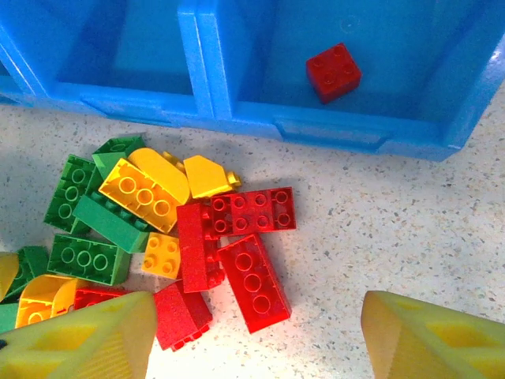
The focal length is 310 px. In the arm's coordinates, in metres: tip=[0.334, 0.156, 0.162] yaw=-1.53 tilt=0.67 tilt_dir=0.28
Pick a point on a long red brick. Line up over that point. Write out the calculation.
Long red brick: at (254, 282)
Going straight down, the gripper lands at: (294, 273)
Error right in the image ≈ -0.027 m
Error up in the image ≈ -0.004 m
Image right, in the arm's axes = (cos(yaw), sin(yaw)) = (cos(-1.53), sin(-1.53)) = (0.041, -0.999)
Image up, in the arm's axes = (-sin(yaw), cos(yaw)) = (0.999, 0.041)
Move = error right * image right + error up * image up = -0.027 * (0.041, -0.999) + (-0.004) * (0.999, 0.041) = (-0.005, 0.027) m
Goal = tip + move = (0.334, 0.156) + (-0.005, 0.027) = (0.329, 0.183) m
Distance to move = sqrt((-0.005)^2 + 0.027^2) = 0.027 m
Lined up before the move (within 0.02 m)? 0.027 >= 0.02, so no
